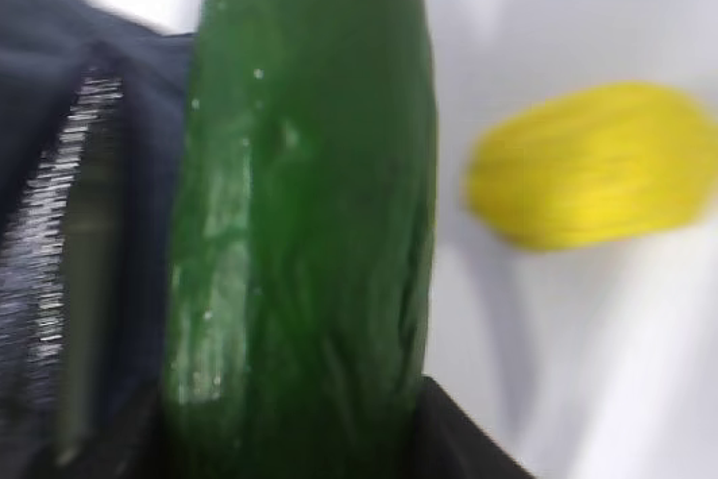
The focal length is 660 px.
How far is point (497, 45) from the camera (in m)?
0.226
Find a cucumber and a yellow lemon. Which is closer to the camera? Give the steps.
Cucumber: at (302, 221), depth ≈ 8.6 cm
Yellow lemon: at (614, 161), depth ≈ 16.7 cm
Comparison: 8.6 < 16.7
Closer to the camera: cucumber
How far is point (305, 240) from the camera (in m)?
0.086
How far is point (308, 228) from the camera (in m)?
0.086
